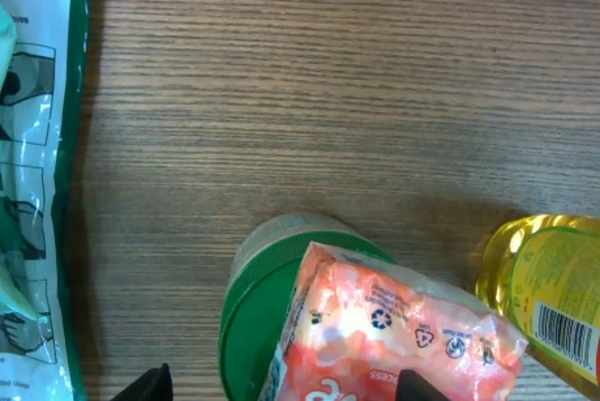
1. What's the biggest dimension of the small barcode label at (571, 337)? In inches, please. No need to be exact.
1
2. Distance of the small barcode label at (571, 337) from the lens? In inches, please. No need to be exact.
6
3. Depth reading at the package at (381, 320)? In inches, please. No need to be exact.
4
